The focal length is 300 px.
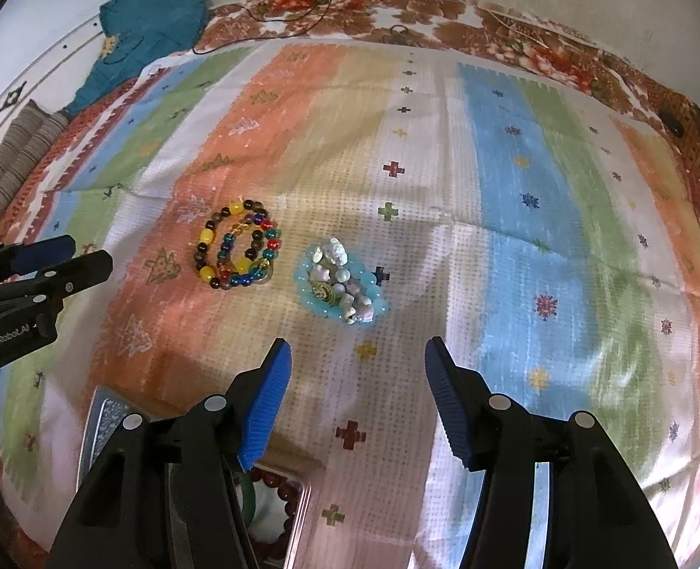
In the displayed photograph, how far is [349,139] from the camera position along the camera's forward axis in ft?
0.950

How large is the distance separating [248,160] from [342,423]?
0.871 feet

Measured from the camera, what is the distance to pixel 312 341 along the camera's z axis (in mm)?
207

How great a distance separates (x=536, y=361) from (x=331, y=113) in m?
0.333

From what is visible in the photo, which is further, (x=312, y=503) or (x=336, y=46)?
(x=336, y=46)

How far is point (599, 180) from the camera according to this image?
0.275 metres

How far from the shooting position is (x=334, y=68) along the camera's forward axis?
0.372 meters

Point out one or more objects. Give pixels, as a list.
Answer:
- dark red bead bracelet (290, 500)
- green bangle (249, 499)

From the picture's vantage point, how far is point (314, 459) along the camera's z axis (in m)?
0.172

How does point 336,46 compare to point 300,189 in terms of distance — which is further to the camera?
point 336,46

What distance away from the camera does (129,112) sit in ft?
1.259

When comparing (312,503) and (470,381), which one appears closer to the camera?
(470,381)

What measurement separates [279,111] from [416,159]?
0.616ft

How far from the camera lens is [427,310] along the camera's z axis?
209 mm

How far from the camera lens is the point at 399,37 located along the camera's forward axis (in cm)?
44.3

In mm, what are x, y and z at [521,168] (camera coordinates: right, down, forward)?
(188, -126, 272)

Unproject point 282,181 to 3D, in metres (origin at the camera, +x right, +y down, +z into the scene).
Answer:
(-0.064, -0.096, 0.266)

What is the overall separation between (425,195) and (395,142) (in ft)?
0.258
